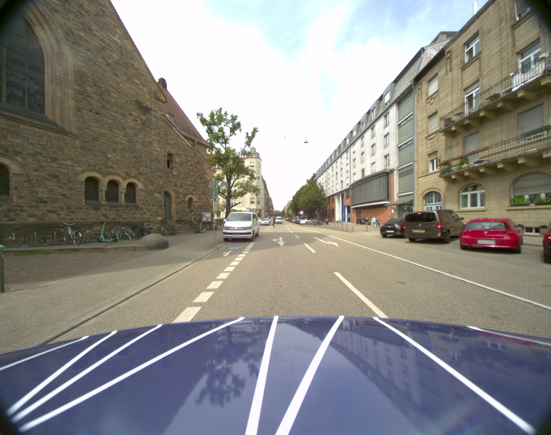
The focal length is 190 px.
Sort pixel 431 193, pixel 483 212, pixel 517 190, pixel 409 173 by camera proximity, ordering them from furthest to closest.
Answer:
1. pixel 409 173
2. pixel 431 193
3. pixel 483 212
4. pixel 517 190

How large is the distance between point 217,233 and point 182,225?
9.79 ft

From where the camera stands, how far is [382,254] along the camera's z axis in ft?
28.7

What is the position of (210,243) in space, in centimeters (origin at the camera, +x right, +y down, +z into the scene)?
(-403, 148, 1188)

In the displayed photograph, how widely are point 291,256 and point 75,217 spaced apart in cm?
1199

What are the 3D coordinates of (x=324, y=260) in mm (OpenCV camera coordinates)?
(1808, 1557, 7323)

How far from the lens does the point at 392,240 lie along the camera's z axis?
13438 mm

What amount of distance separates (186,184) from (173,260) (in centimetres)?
1264

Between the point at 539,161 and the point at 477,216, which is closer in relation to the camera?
the point at 539,161

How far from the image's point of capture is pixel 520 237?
9250 millimetres

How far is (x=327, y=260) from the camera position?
7310 mm

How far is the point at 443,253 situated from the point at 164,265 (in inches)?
473

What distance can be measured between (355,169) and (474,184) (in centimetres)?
2347

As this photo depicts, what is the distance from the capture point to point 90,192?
1141cm

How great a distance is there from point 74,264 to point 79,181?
6.92 m

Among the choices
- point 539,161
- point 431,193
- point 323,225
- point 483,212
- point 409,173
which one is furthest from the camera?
point 323,225

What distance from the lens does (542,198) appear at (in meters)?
10.6

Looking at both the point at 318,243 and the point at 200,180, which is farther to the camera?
the point at 200,180

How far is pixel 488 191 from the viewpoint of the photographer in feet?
42.6

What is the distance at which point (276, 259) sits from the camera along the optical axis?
25.1 ft

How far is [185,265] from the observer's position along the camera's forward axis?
22.4ft

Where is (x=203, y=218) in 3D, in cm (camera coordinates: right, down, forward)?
(-744, -15, 1978)
